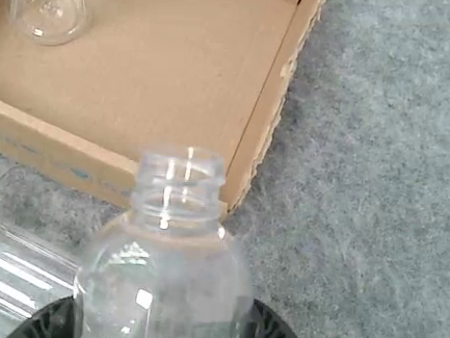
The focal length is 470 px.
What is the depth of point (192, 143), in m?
0.24
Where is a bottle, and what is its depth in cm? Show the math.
Pixel: (163, 295)
Edge pixels: (79, 312), (242, 326)
Span in the image = √((242 - 79)² + (326 - 312)²) = 164 px
Actual span ≈ 4.8 cm
Distance = focal length × actual span / span in the image = 470 × 4.8 / 164 = 13.8 cm
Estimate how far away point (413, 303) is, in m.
0.25
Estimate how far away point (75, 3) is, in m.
0.27
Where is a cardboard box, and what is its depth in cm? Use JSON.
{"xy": [175, 65], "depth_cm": 25.6}
